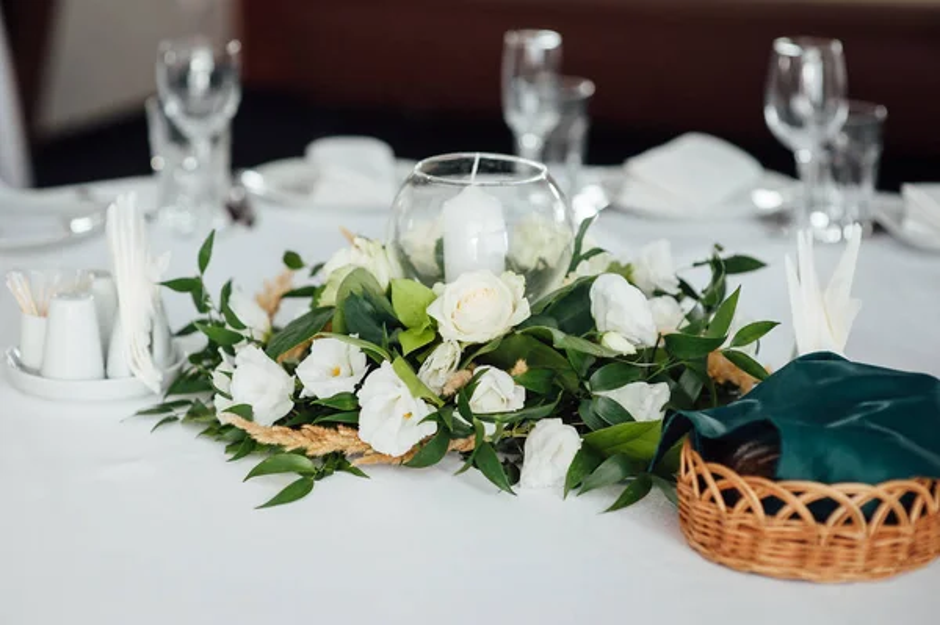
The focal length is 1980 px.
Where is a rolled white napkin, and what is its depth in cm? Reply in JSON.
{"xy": [690, 176], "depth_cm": 218.3}
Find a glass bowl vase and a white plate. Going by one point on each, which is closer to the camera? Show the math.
Glass bowl vase: pixel (481, 221), depth ≈ 157.3 cm
White plate: pixel (733, 209), depth ≈ 216.1 cm
Depths: 157.3 < 216.1
Closer to the camera: glass bowl vase
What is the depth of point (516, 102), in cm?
224.5
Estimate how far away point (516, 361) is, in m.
1.560
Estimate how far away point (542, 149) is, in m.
2.254
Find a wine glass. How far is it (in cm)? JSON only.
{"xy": [807, 115], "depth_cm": 208.4}
